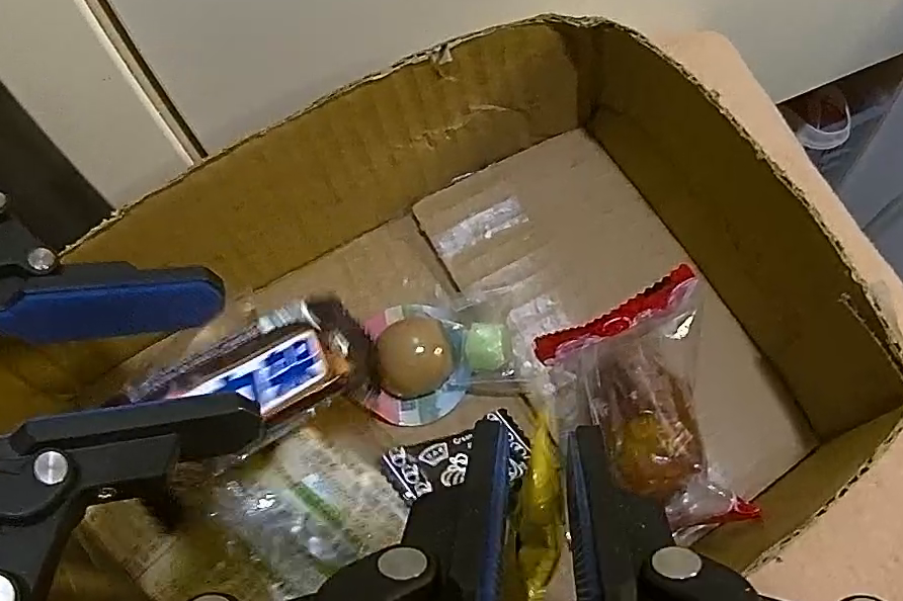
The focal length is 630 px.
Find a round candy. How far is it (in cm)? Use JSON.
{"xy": [416, 360], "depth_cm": 19.3}
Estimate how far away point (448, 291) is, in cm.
21.6
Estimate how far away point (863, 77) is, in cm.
57.8
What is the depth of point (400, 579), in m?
0.07
